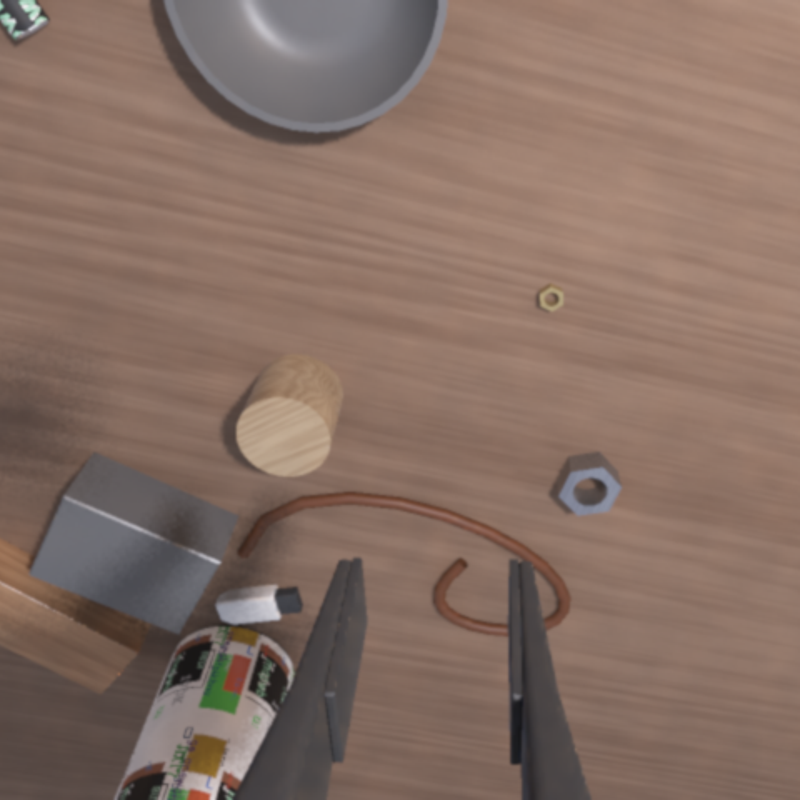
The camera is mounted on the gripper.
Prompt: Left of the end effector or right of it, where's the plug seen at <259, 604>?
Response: Left

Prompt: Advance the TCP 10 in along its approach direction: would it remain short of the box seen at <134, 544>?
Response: No

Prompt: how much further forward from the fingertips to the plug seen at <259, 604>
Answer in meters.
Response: 0.205 m

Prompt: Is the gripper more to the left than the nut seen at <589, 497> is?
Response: Yes

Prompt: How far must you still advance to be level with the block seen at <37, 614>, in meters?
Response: 0.191 m

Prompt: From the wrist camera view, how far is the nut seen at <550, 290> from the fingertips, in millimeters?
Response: 220 mm

